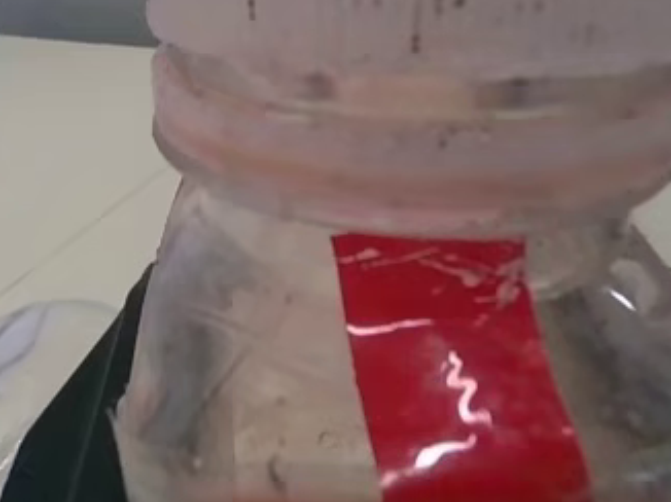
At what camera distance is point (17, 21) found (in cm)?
80.6

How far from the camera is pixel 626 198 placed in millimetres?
66

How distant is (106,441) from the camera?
0.215ft

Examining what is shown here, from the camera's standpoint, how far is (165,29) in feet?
0.212

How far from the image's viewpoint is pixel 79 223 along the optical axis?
1.327ft

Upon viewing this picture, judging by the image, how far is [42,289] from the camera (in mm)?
353

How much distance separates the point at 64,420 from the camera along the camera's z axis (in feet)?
0.227
